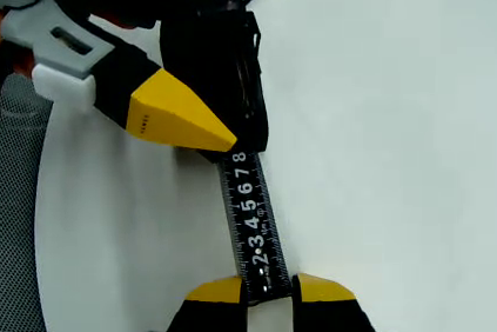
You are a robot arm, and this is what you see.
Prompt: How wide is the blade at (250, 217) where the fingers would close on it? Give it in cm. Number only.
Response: 2.1

